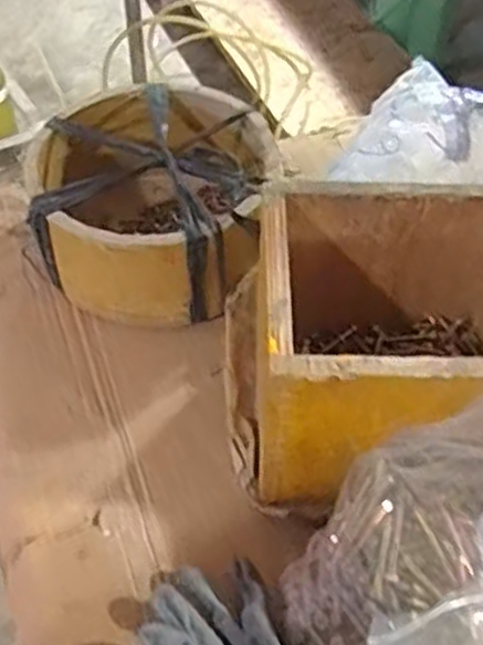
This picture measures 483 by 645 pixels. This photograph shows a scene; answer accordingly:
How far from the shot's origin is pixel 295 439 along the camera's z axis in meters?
0.535

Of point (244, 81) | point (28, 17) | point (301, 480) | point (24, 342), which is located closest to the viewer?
point (301, 480)

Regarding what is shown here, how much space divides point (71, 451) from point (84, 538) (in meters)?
0.077

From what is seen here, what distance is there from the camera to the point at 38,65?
8.092 ft

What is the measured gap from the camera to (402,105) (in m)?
0.759

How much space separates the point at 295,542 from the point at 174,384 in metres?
0.173

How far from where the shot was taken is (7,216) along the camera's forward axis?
0.826m

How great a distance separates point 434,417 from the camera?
512 mm

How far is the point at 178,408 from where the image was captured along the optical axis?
2.184 ft

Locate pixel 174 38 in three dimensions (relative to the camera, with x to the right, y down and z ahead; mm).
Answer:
(-199, -844, 2393)

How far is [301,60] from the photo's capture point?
2404 mm

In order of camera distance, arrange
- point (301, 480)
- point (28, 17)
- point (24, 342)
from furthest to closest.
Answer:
point (28, 17) → point (24, 342) → point (301, 480)

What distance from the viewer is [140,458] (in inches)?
25.18

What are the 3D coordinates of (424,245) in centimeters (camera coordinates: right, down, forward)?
(14.6, -6.2, 62.7)

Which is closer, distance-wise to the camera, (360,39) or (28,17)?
(360,39)

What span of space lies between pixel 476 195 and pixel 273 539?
30.5 cm

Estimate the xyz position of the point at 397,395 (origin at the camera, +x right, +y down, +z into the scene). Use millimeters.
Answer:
(99, 46, 496)

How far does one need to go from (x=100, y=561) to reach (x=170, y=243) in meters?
0.253

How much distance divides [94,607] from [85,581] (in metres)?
0.021

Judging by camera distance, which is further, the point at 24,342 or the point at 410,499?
the point at 24,342

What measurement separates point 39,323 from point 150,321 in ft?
0.345

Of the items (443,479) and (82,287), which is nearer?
(443,479)

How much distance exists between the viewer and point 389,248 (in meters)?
0.629
